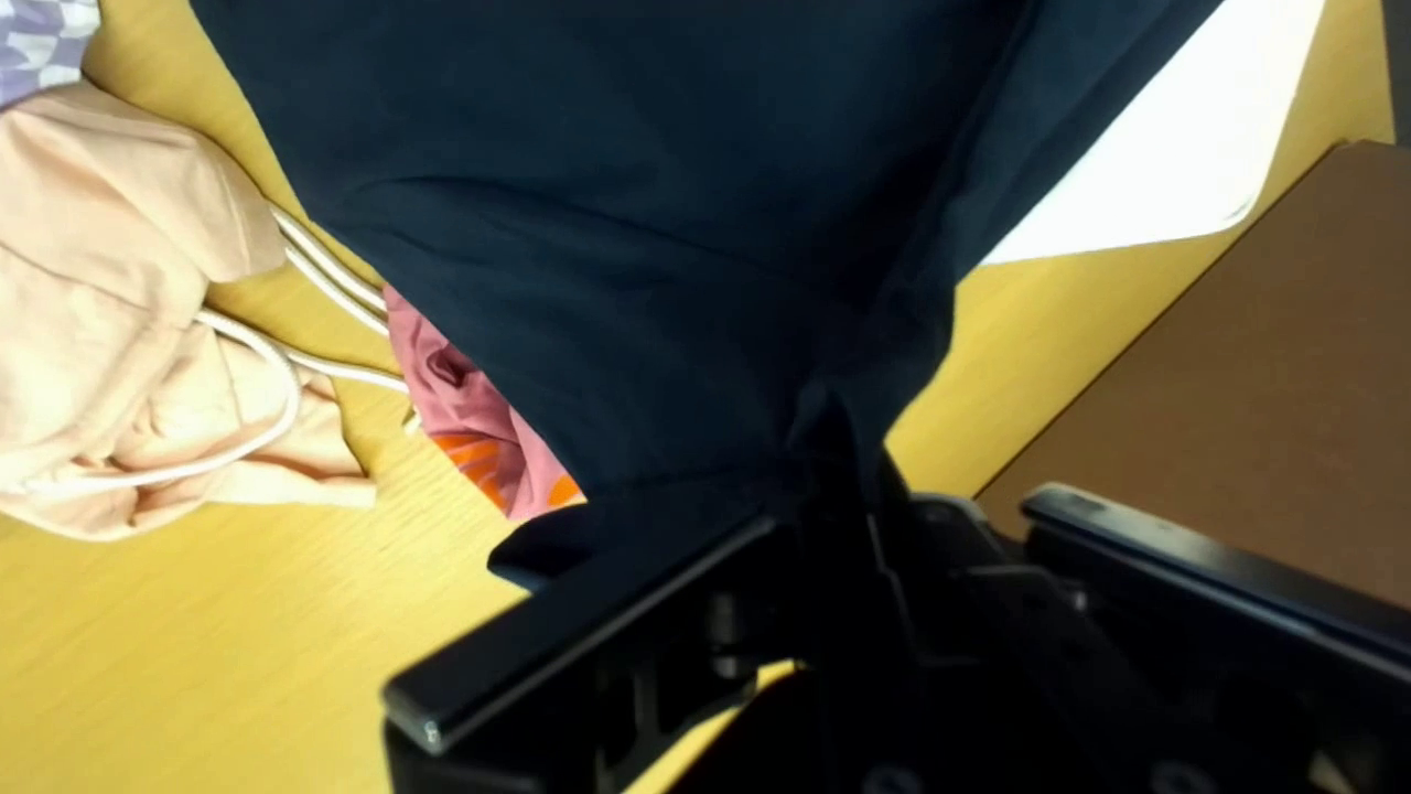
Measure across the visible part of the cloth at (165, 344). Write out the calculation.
True size ≈ 17.5 cm
Opposite edges: (134, 106), (188, 511)
Size in pixels = √((188 − 134)² + (511 − 106)²) = 409 px
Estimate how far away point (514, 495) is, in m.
0.356
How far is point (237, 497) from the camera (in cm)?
39.3
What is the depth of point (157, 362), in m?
0.346
